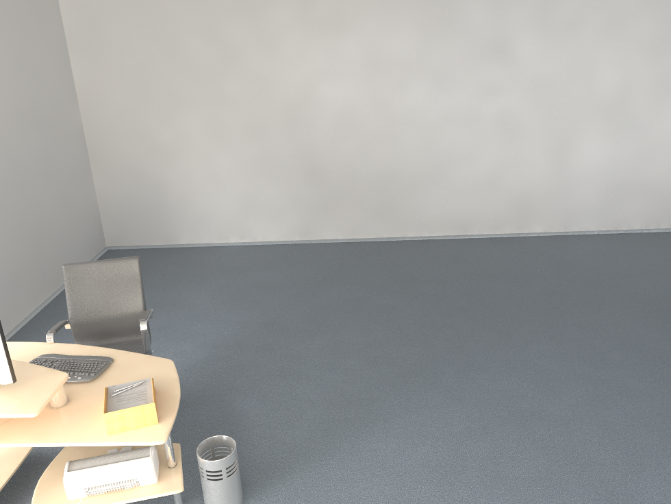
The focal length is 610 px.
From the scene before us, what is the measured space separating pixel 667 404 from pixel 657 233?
353 cm

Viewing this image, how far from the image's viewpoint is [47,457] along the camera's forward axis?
3.78 m

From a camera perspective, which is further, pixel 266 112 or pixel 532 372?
pixel 266 112

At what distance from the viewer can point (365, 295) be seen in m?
5.76

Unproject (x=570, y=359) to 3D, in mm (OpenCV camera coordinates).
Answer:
(1753, 801, 4529)

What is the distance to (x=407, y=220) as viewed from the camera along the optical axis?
23.2ft

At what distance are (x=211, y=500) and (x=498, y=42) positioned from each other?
525 cm

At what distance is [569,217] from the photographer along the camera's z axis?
22.9ft

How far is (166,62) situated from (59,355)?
13.4ft

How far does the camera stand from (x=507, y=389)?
13.8ft

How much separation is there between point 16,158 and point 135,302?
2.49 meters

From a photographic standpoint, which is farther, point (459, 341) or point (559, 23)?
point (559, 23)

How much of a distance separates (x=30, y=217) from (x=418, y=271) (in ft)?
12.5

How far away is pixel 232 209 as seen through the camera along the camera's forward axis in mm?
7119

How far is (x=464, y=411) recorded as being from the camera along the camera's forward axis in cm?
400

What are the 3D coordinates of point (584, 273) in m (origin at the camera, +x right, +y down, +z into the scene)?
(2.45, 0.22, 5.97)

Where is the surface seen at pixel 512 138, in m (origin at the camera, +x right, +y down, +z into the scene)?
(1.95, -1.25, 6.69)

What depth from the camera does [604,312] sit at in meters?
5.20

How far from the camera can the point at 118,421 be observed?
109 inches

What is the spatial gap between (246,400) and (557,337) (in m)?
2.49

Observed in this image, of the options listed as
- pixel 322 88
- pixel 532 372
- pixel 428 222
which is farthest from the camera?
pixel 428 222

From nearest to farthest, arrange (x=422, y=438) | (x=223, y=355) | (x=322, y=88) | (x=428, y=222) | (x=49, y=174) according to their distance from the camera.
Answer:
(x=422, y=438) → (x=223, y=355) → (x=49, y=174) → (x=322, y=88) → (x=428, y=222)

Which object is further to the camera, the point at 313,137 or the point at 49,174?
the point at 313,137
